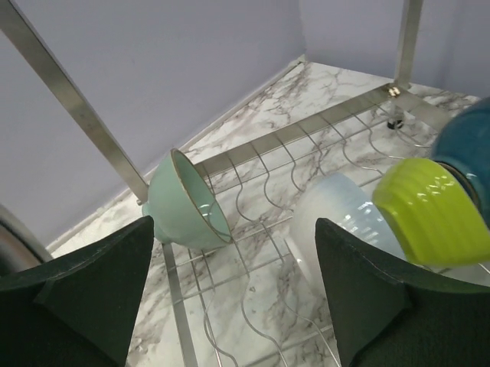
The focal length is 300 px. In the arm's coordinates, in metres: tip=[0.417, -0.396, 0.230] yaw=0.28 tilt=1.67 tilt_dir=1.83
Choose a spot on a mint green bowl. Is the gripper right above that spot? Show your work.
Mint green bowl: at (187, 215)
Spot straight below the gripper: (289, 355)
Error right in the picture ≈ -0.072 m
Error up in the picture ≈ 0.090 m
Picture right, in the arm's axes = (cos(yaw), sin(yaw)) = (cos(0.28), sin(0.28)) = (0.961, 0.276)
Picture up, in the arm's axes = (-sin(yaw), cos(yaw)) = (-0.276, 0.961)
Move = error right × picture right + error up × picture up = -0.072 × (0.961, 0.276) + 0.090 × (-0.276, 0.961) = (-0.094, 0.067) m
Target = tip + move = (0.417, -0.396) + (-0.094, 0.067) = (0.323, -0.329) m
Length of the move = √((-0.094)² + 0.067²) = 0.115 m
Lined up (within 0.02 m)? 0.115 ≥ 0.02, so no
